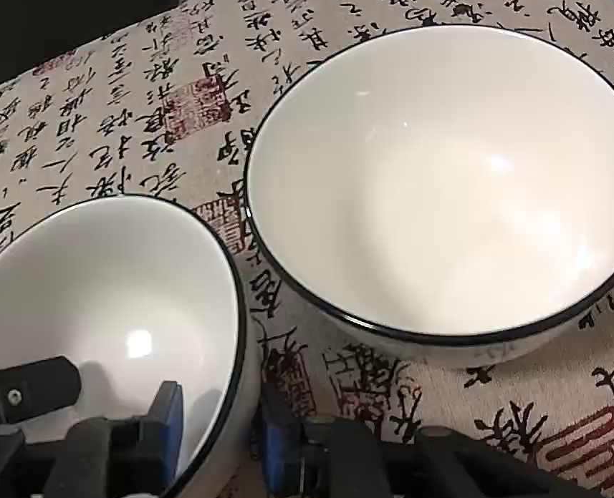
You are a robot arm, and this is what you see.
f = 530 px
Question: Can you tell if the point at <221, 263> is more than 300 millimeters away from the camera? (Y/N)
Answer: N

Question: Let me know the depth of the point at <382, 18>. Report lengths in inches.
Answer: Around 11.4 inches.

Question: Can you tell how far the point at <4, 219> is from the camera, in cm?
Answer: Depth: 28.3 centimeters.

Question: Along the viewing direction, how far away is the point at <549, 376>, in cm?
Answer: About 15.5 centimeters from the camera.

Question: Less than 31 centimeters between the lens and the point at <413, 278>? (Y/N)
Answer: Y

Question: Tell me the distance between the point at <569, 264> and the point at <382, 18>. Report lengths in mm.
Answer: Roughly 196 millimeters.

